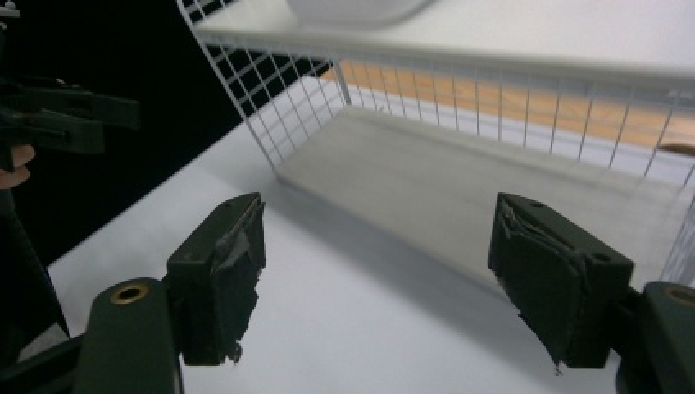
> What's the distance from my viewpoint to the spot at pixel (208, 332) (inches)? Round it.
Its depth is about 3in.
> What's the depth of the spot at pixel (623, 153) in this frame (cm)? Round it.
Depth: 33cm.
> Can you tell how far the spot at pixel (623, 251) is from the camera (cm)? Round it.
26cm, roughly.
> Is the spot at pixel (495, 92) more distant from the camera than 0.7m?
no
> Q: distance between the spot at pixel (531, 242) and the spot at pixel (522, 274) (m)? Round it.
That's roughly 0.01m.
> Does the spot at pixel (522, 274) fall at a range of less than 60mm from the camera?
no
